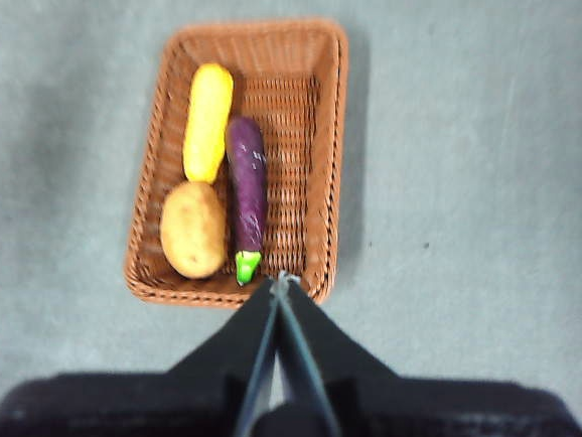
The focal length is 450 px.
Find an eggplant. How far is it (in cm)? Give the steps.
Location: (248, 186)
Edges: (243, 117), (255, 272)
Apparent size = sqrt((255 - 243)**2 + (272 - 117)**2) = 155 px
Physical size ~ 15.6 cm
Distance = focal length * physical size / apparent size = 450 * 15.6 / 155 = 45.3 cm
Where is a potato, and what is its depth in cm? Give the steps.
Location: (193, 229)
Edges: (193, 182), (193, 278)
Apparent size = 278 - 182 = 96 px
Physical size ~ 9.0 cm
Distance = focal length * physical size / apparent size = 450 * 9.0 / 96 = 42.2 cm
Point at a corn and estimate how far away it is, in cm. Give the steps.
Location: (207, 121)
Edges: (188, 120), (227, 125)
Apparent size = sqrt((227 - 188)**2 + (125 - 120)**2) = 39 px
Physical size ~ 4.0 cm
Distance = focal length * physical size / apparent size = 450 * 4.0 / 39 = 46.2 cm
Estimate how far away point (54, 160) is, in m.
0.540
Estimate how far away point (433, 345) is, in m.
0.421
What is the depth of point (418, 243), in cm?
44.9
